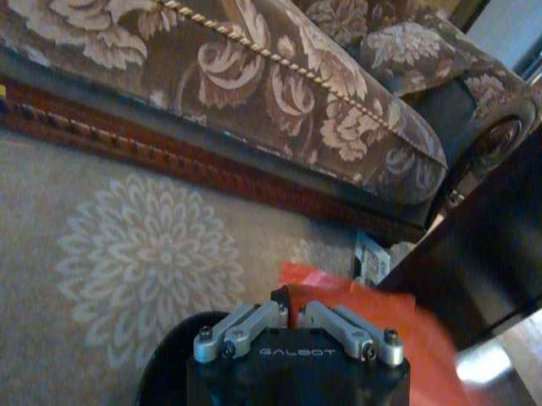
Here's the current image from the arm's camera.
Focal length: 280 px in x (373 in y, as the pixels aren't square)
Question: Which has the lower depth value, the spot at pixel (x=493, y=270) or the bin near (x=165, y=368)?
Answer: bin near (x=165, y=368)

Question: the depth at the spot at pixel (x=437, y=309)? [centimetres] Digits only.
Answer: 60.0

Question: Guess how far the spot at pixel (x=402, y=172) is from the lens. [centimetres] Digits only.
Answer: 91.7

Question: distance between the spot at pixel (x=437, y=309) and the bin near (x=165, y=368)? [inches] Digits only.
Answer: 21.8

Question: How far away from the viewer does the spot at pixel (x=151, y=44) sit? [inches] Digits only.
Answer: 19.4

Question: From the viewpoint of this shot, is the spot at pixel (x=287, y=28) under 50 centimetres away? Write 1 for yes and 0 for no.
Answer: 0

